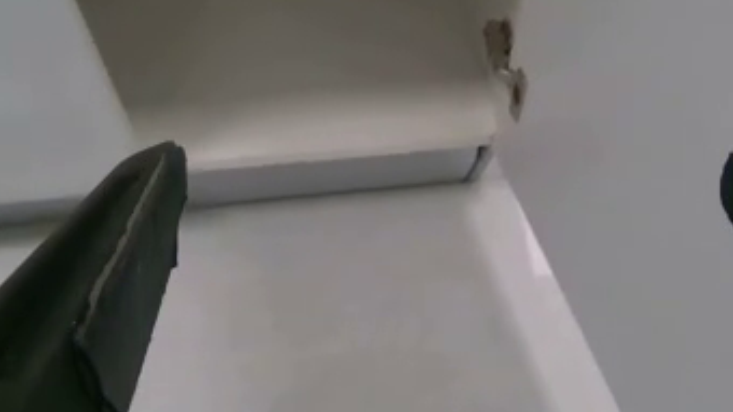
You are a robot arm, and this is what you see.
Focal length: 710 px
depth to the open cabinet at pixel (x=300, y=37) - 82 centimetres.
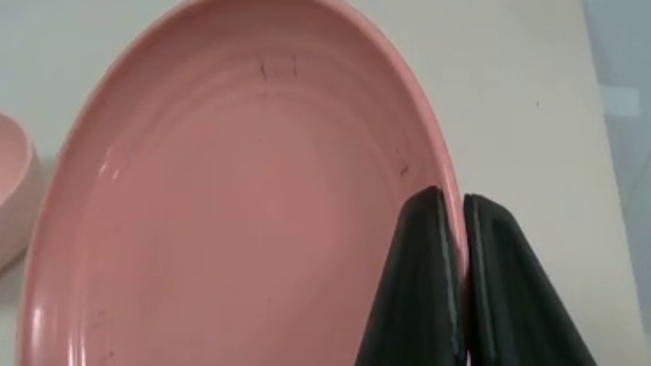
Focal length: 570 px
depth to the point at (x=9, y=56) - 71 centimetres.
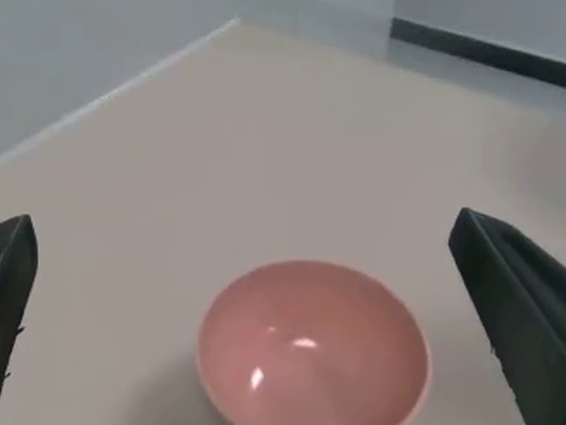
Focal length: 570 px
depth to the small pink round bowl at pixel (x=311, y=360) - 43 centimetres.
